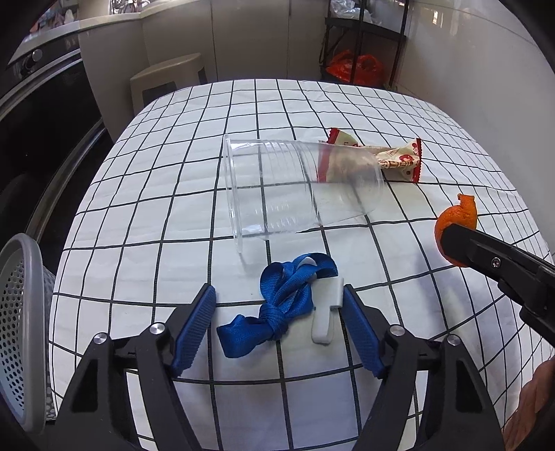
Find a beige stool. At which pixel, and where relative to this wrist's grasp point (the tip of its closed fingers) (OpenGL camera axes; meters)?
[167, 74], offset (-0.395, 0.599, -0.397)

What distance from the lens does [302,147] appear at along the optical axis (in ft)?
0.370

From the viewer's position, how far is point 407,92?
0.552 m

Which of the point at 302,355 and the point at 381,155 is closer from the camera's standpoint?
the point at 302,355

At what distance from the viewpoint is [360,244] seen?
0.141 metres

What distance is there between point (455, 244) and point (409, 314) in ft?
0.180

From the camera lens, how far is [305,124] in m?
0.232

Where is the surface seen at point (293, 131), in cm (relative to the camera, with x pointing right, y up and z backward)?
(1.8, 11.3, -22.1)

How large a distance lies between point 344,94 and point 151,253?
0.370 meters

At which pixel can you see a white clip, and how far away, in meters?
(325, 303), 0.111 meters

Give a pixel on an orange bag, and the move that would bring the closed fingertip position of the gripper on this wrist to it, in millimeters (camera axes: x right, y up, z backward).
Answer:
(370,73), offset (344, 626, -440)

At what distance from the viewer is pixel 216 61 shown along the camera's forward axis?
2.470ft

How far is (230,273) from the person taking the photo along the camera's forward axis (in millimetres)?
129

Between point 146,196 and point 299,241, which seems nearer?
point 299,241

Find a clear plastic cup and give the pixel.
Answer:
[298,187]

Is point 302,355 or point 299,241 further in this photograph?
point 299,241

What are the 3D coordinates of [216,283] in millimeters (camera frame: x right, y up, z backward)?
(-37, -32, -125)

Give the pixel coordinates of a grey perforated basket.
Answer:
(18, 312)

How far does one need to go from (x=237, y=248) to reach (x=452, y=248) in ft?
0.433

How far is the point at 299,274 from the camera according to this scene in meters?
0.109

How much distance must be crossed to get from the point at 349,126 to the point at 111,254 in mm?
288

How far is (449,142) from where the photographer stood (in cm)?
25.0
